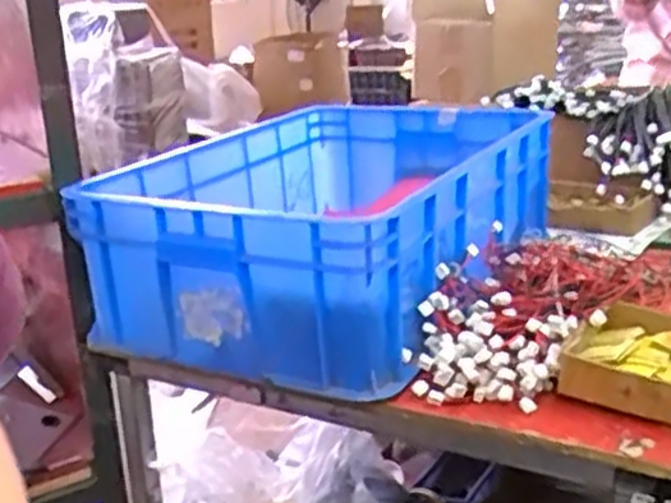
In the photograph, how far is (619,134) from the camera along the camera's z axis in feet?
4.215

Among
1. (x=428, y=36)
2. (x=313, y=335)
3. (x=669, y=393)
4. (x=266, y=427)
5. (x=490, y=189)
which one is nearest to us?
(x=669, y=393)

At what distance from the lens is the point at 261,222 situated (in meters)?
0.862

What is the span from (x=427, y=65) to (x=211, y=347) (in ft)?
2.705

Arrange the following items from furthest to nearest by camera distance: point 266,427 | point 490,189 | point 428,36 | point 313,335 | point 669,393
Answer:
point 428,36, point 266,427, point 490,189, point 313,335, point 669,393

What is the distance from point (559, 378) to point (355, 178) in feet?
2.103

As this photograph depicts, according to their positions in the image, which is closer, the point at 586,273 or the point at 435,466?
the point at 586,273

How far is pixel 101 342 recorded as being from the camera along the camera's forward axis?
1055mm

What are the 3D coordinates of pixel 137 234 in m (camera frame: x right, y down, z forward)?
(-0.215, -0.019, 0.947)

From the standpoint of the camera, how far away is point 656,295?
42.69 inches

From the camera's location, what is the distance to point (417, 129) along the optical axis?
4.400 ft

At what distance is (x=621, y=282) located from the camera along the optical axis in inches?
40.08

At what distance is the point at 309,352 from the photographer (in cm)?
88.6

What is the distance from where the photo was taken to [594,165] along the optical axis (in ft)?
4.324

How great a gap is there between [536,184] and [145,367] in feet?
1.880

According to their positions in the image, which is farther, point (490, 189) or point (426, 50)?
point (426, 50)

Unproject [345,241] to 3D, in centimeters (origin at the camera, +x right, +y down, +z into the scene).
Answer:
(1.0, -0.9, 82.3)

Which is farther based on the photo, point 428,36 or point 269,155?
point 428,36

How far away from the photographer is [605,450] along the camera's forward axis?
778mm

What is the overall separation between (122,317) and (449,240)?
38.6cm

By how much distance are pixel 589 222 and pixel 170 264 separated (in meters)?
0.671

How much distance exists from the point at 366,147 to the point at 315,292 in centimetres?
58.0

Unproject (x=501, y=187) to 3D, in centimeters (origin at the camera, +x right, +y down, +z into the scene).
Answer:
(20.6, -8.0, 108.9)
